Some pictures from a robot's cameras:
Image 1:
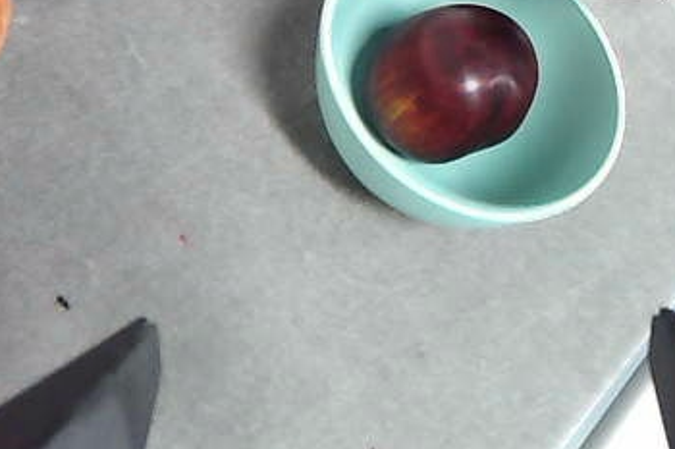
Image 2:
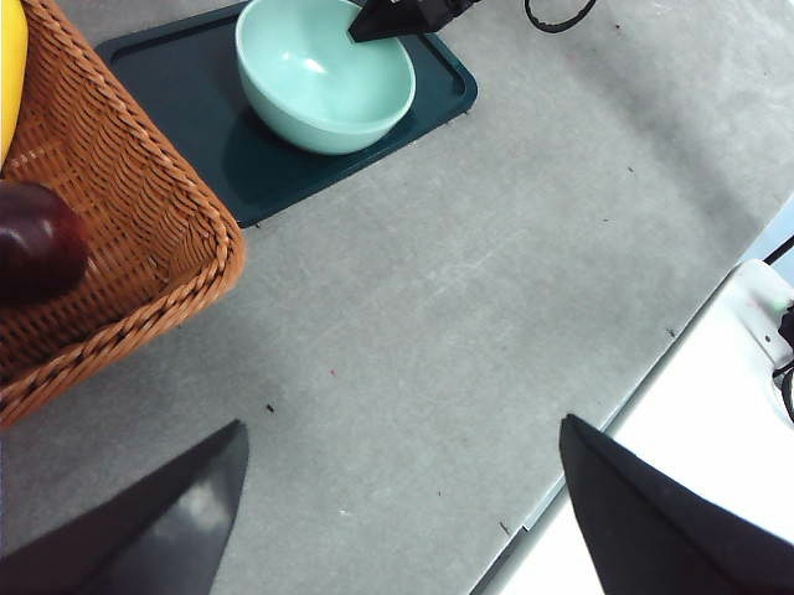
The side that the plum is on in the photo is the left.
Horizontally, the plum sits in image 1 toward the right.
